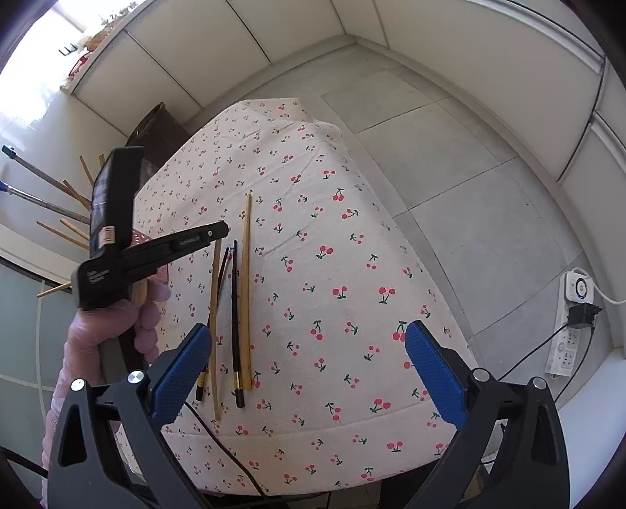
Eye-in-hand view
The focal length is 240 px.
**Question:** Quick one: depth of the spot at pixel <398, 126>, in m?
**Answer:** 0.576 m

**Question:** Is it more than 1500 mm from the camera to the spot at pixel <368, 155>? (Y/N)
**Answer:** N

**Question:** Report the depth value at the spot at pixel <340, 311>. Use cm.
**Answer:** 21.4 cm

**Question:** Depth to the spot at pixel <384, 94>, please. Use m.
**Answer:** 0.643 m

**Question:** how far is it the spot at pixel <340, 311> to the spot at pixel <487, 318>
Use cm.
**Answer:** 34.9 cm

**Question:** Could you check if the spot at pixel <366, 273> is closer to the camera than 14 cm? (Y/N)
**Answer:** N

